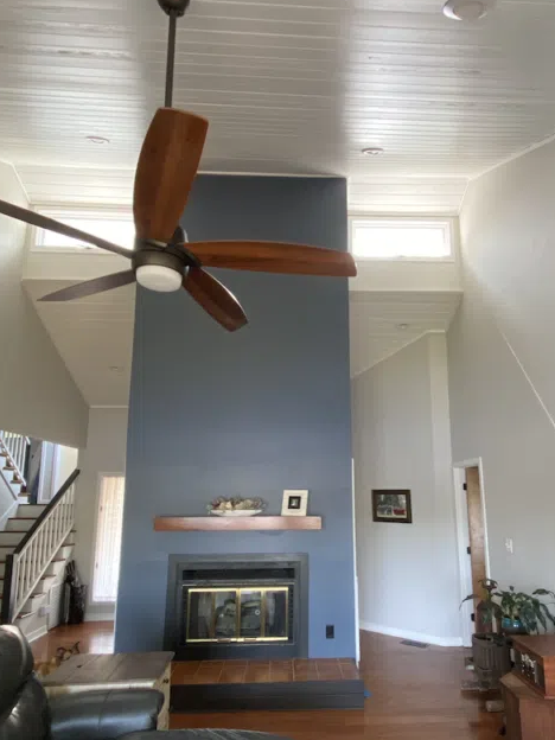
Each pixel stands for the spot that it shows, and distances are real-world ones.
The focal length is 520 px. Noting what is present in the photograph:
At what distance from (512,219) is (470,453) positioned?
2.21 m

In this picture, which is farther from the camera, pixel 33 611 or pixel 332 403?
pixel 33 611

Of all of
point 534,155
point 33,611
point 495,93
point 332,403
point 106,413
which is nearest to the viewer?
point 495,93

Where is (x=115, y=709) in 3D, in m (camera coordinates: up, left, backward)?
(-1.57, 0.74, -2.30)

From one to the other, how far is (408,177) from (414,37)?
6.99ft

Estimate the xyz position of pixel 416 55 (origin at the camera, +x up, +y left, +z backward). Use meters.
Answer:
(1.80, -0.82, -3.14)

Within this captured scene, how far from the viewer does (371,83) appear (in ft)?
11.3

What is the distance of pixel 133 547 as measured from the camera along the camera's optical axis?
440 cm

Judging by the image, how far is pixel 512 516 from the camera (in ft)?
13.2

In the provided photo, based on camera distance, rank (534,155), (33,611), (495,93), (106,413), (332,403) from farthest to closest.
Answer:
(106,413), (33,611), (332,403), (534,155), (495,93)

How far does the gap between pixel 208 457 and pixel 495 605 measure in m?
2.63

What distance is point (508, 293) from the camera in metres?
4.24

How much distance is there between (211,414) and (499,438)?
2.58m

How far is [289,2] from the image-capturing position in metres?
2.76

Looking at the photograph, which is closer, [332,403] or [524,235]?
[524,235]

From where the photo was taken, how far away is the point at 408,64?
127 inches

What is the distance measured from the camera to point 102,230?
18.5 ft

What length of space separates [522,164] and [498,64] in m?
1.22

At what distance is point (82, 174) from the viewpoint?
5.17 meters

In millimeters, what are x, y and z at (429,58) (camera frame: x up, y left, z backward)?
(1795, -907, -3154)

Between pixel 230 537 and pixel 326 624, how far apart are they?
1097mm

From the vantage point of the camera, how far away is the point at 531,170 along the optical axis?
399cm

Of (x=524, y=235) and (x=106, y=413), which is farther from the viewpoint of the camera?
(x=106, y=413)
